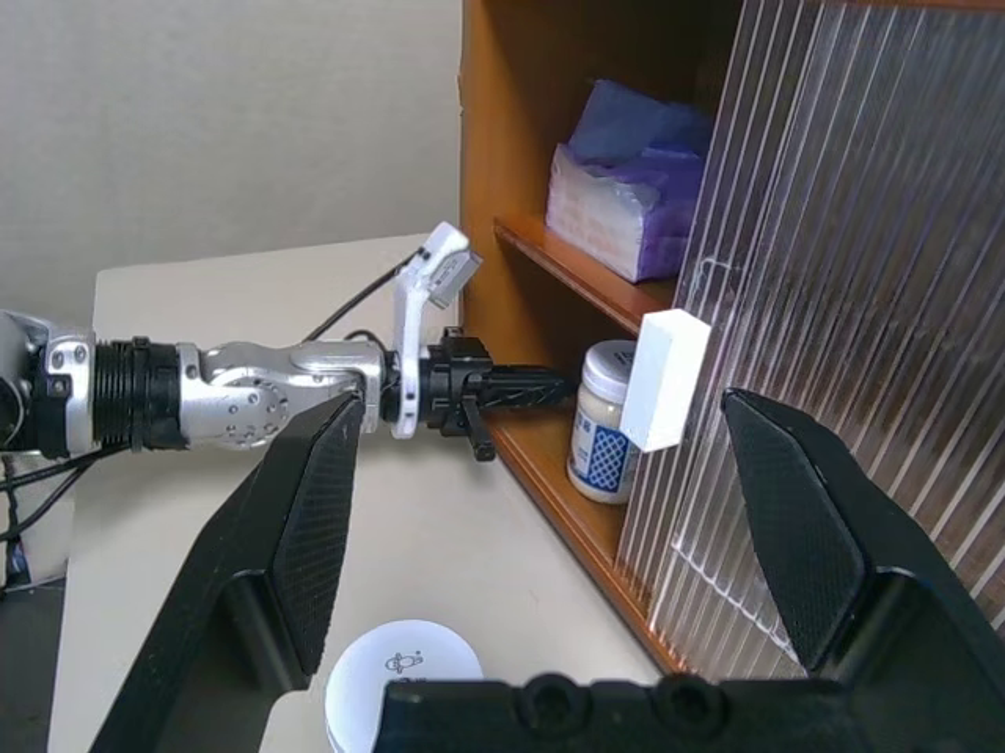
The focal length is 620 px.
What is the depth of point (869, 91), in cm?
16.2
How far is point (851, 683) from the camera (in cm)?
7.2
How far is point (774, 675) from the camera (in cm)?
23.4
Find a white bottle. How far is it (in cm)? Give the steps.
Position in the image: (602, 458)
Edge pixels: (597, 501), (620, 341)
Apparent size = sqrt((620 - 597)**2 + (501 - 341)**2) = 162 px
Real size ~ 9.6 cm
Distance = focal length * real size / apparent size = 620 * 9.6 / 162 = 36.7 cm
